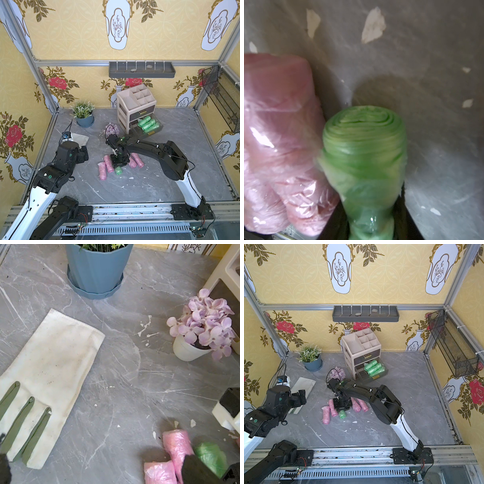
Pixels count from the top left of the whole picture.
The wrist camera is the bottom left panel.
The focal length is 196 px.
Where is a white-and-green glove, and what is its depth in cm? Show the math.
Position in the image: (41, 379)
Edges: (4, 371), (73, 404)
Apparent size = √((73 − 4)² + (404 − 371)²) = 76 px
Actual size ≈ 13.5 cm
Distance = focal length × actual size / apparent size = 196 × 13.5 / 76 = 34.8 cm
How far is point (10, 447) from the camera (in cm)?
29.4
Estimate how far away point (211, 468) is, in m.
0.278
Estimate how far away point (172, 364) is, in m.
0.382
